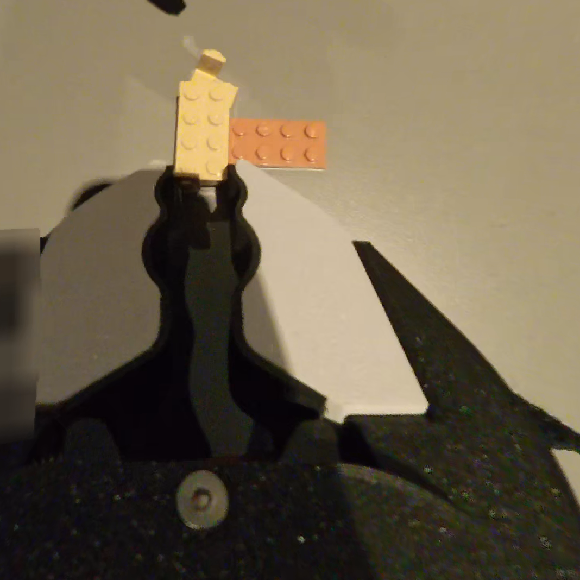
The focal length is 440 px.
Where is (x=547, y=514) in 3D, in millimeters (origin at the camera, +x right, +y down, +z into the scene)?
(29, 25, 67)

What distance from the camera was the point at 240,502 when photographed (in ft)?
0.182

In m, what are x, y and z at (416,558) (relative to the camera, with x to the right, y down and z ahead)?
(0.012, 0.026, 0.056)

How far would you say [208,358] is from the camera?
14.3 cm

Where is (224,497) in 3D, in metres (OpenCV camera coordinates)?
(-0.008, 0.023, 0.056)

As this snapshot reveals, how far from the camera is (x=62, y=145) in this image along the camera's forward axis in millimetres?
134

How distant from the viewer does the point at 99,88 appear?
136 millimetres

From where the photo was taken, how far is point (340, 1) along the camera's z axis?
0.148 metres

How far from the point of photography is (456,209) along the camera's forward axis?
0.154 m

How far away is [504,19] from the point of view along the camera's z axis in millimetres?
156

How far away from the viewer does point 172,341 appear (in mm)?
141

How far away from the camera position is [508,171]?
0.156 m
